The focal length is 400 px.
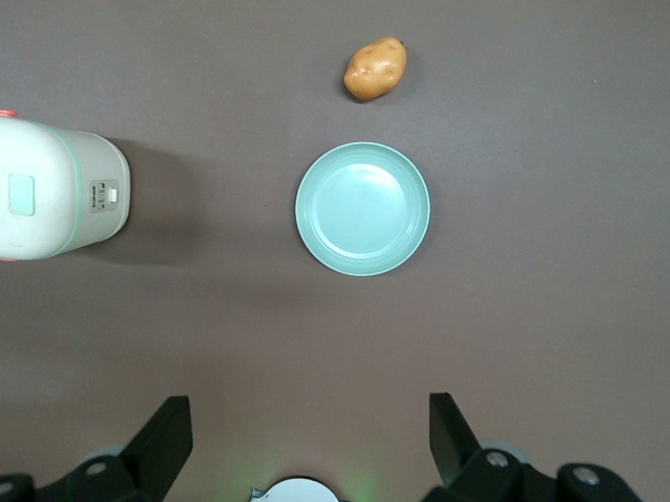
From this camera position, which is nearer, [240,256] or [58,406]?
[240,256]

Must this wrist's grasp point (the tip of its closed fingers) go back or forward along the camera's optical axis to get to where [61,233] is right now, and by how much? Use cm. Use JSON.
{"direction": "forward", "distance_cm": 31.4}

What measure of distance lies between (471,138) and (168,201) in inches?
18.46

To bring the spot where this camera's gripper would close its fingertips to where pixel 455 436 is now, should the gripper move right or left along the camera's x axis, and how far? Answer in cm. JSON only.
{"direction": "right", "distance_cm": 4.1}

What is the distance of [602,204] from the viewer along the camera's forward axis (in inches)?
24.10

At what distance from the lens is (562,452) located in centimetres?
69.3

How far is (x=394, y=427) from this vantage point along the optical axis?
68.6 cm

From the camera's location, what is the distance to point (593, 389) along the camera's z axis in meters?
0.670

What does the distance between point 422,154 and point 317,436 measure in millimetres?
500

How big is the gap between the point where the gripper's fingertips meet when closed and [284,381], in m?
0.548

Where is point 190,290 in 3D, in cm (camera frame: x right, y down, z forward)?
(-23.9, 6.2, 64.4)

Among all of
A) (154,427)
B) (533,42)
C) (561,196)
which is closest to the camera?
(154,427)

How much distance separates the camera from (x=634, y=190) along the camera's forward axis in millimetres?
608

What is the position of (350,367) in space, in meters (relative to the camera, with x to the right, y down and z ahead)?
(0.017, 0.192, 0.666)

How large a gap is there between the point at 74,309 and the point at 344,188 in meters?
0.481

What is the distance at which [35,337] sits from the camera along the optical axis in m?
0.662

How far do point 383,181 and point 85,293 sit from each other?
1.670ft

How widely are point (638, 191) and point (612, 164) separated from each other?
0.195 ft

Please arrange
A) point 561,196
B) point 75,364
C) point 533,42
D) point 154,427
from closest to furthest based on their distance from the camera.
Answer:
point 154,427
point 533,42
point 561,196
point 75,364

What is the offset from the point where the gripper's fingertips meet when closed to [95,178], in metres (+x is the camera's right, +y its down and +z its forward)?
(-0.297, -0.146, 0.349)

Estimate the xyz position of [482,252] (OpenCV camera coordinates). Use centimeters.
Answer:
(22.2, 0.1, 62.8)

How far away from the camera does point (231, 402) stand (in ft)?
2.231

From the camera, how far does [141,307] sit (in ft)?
2.134

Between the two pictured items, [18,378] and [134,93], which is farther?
[18,378]

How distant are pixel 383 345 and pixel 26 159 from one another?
53.4cm

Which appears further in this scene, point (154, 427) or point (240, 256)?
point (240, 256)

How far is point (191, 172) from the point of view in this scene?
610 millimetres
